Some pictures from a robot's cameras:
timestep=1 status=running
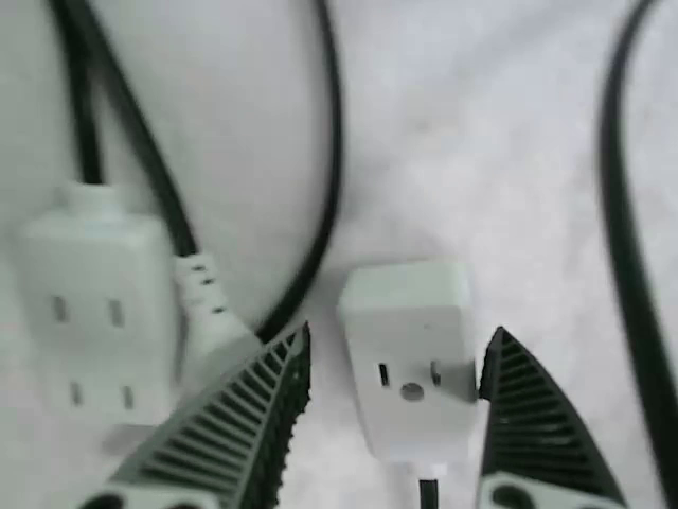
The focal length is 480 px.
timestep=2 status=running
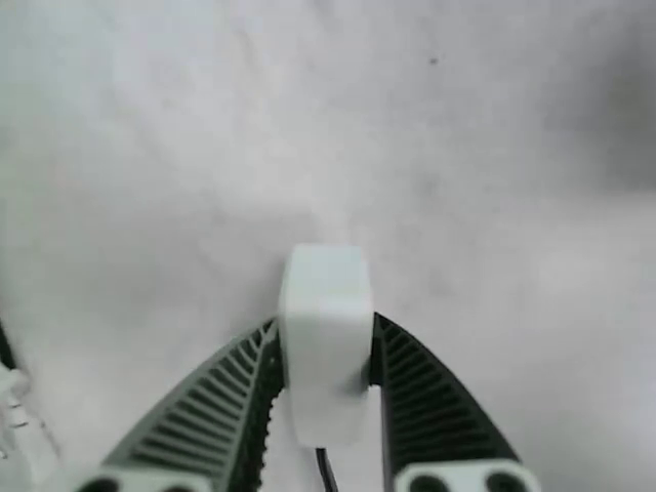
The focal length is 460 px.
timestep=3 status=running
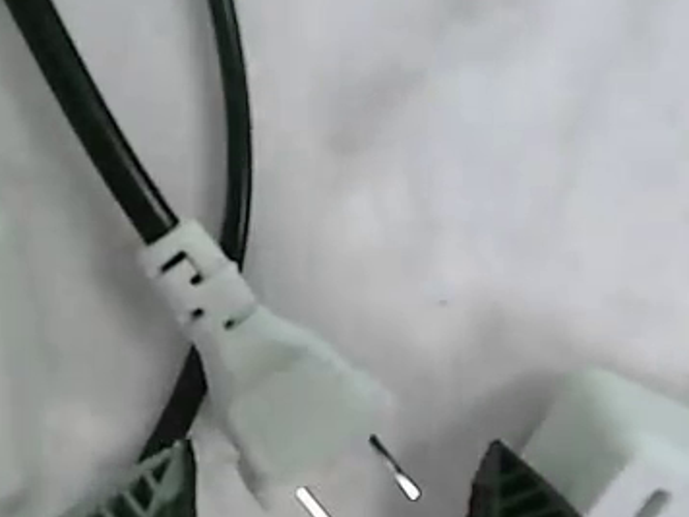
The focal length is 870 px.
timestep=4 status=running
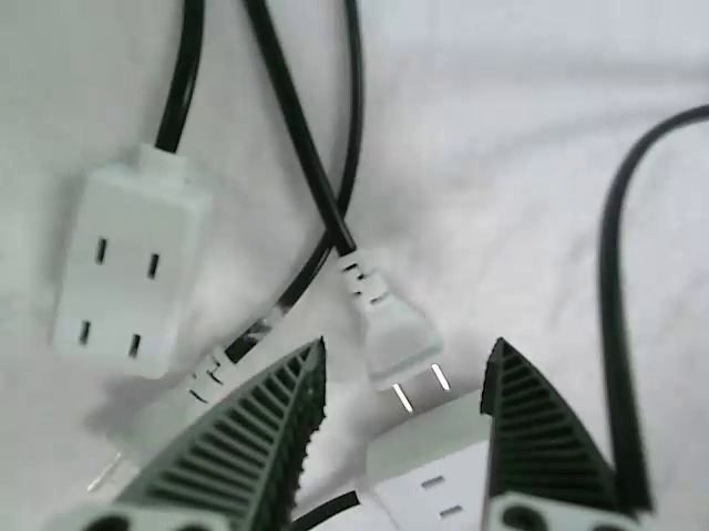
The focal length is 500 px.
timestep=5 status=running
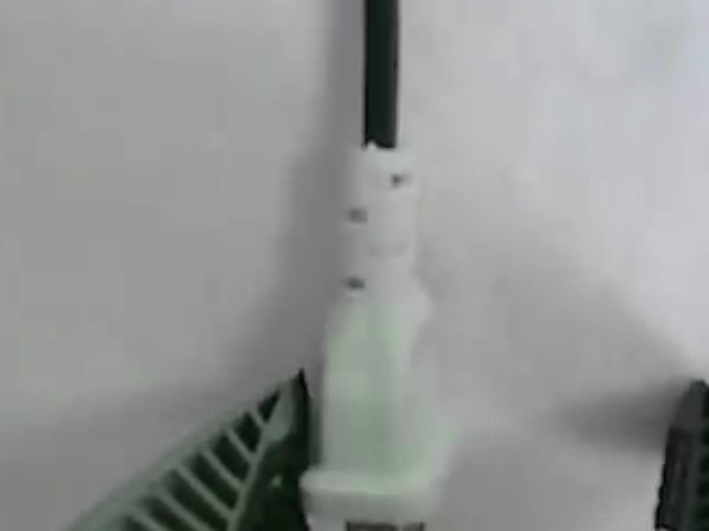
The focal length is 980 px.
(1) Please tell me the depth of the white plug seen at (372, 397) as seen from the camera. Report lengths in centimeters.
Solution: I'd say 11.5 centimeters.
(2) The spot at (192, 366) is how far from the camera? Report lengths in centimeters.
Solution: Roughly 13.4 centimeters from the viewpoint.
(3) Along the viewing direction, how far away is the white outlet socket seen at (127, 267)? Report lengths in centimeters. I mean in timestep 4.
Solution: Its depth is about 12.6 centimeters.
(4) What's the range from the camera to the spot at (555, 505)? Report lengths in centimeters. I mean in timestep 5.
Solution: Maybe 13.8 centimeters.
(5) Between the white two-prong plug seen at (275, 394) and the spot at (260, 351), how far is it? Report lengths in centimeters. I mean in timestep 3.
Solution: Somewhere around 0.6 centimeters.
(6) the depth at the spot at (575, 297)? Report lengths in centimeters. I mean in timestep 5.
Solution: 12.6 centimeters.
